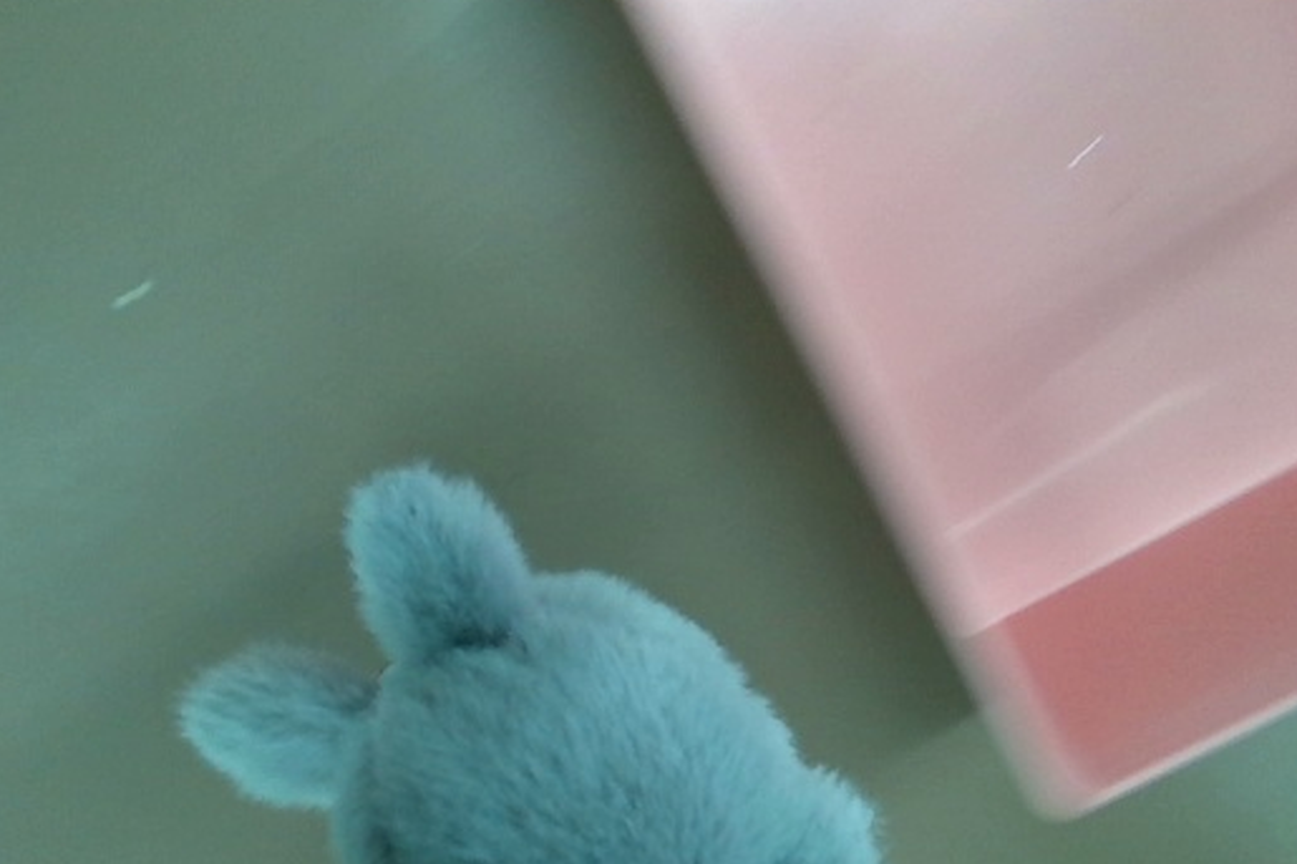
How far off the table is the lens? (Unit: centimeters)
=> 34.1 centimeters
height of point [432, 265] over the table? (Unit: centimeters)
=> 0.0 centimeters
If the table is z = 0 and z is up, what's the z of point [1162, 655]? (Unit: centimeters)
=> 5.5 centimeters
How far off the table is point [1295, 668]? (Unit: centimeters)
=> 8.5 centimeters
